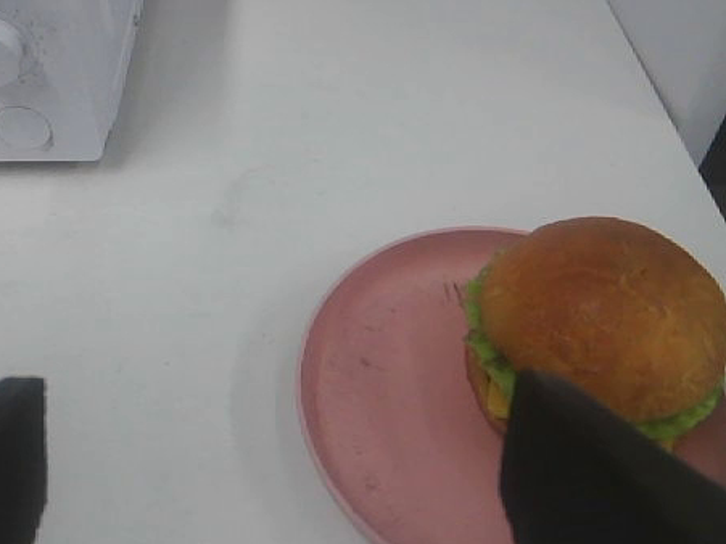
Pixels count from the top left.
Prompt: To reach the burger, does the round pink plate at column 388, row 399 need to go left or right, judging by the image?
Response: right

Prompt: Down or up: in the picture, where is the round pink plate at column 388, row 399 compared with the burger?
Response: down

